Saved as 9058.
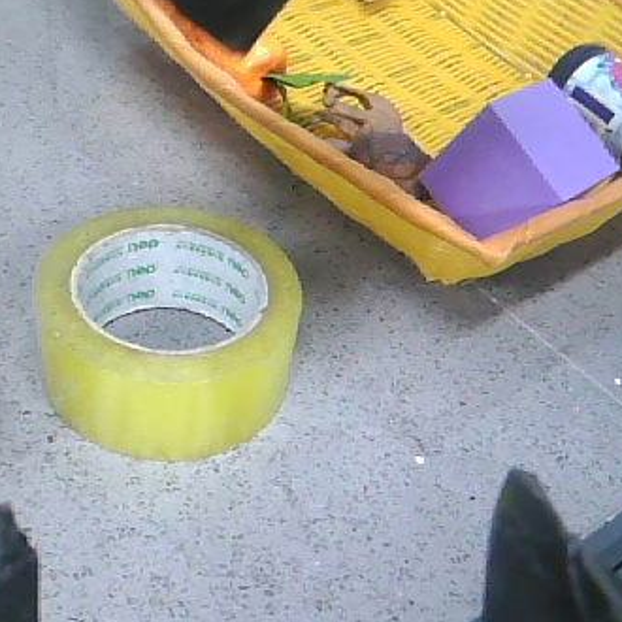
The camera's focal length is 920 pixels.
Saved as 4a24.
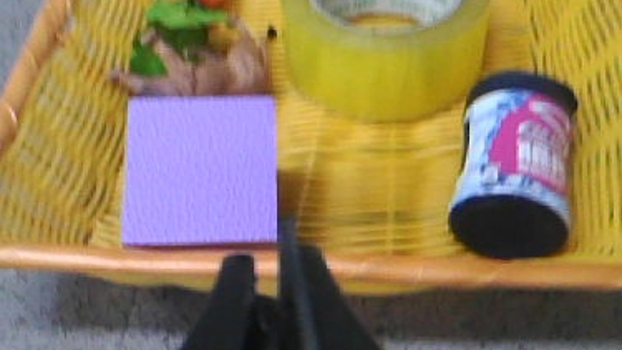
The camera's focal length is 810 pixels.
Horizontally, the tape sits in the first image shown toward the left.
